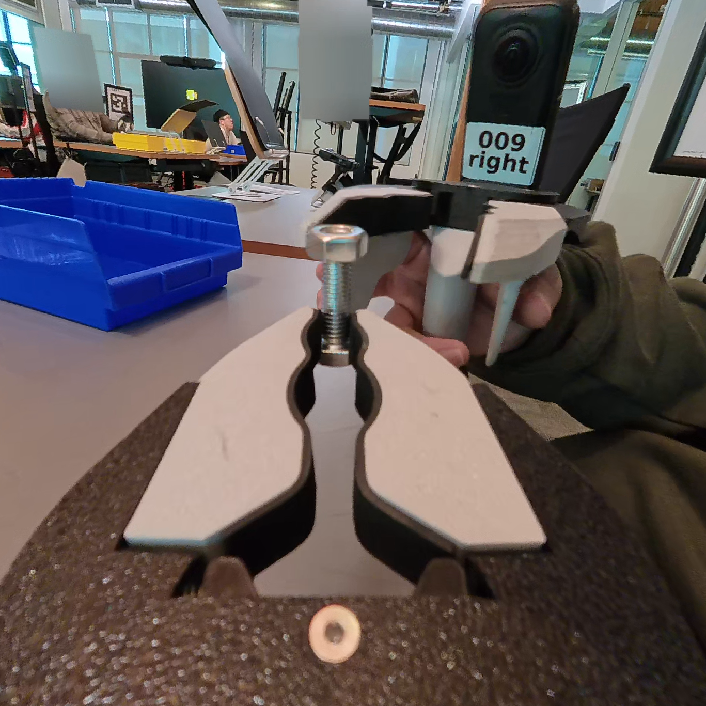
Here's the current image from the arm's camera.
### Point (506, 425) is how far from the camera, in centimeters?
Looks like 8.5 centimeters.

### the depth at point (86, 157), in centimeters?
About 302.5 centimeters from the camera.

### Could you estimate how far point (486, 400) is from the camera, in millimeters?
About 91 millimeters from the camera.

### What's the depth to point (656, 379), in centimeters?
27.5 centimeters from the camera.

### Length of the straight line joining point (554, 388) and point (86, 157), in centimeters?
My estimate is 378.7 centimeters.

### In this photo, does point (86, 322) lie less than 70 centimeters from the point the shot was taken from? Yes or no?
Yes.

